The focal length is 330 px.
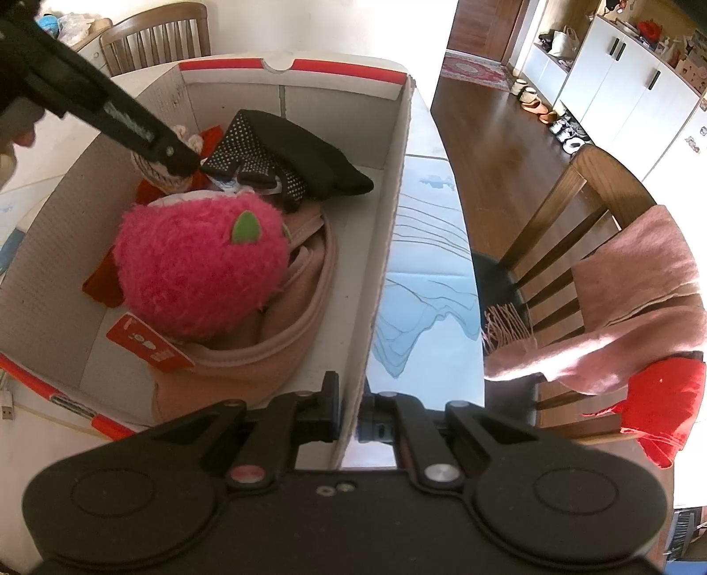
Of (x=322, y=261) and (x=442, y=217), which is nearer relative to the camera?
(x=322, y=261)

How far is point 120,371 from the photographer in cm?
20.4

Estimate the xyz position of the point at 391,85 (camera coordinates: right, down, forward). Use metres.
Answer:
(0.038, -0.191, 0.234)

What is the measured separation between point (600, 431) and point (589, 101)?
2067 millimetres

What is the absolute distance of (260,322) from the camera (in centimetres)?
21.4

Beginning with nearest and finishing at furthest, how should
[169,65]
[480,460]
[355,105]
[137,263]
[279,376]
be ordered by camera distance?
[480,460], [137,263], [279,376], [355,105], [169,65]

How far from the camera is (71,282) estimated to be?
0.17 metres

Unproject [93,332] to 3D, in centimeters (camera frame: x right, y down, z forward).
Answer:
(-20.1, 1.8, 20.9)

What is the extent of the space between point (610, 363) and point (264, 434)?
55.5 centimetres

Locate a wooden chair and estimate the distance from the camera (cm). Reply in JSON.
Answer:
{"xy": [575, 212], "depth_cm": 136.1}

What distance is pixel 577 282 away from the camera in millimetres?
491

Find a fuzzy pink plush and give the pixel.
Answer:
[199, 266]

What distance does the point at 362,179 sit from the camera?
26.3 cm

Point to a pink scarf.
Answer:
(641, 310)

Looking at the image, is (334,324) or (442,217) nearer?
(334,324)

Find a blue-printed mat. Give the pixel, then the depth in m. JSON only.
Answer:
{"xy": [424, 274], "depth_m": 0.253}

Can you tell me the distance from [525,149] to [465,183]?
639mm

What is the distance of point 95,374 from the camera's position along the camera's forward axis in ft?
0.66

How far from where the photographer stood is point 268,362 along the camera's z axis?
20.0cm

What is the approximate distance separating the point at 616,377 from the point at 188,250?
584mm

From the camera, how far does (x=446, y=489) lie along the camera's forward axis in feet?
0.17
